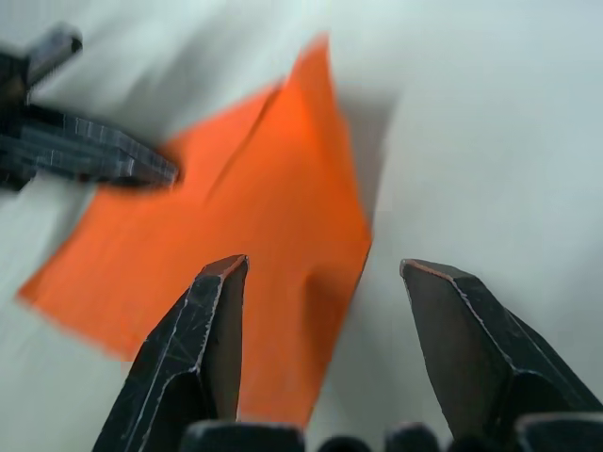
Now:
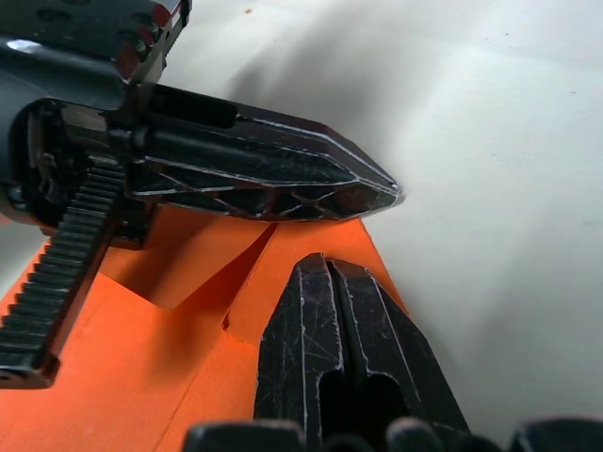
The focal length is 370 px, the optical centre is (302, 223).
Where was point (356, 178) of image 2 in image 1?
moved
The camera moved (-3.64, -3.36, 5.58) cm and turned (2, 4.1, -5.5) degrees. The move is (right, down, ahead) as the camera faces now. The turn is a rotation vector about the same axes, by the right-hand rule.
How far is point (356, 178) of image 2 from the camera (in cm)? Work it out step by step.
In image 1: it moved, so can't triangulate
Estimated depth ~ 9.8 cm
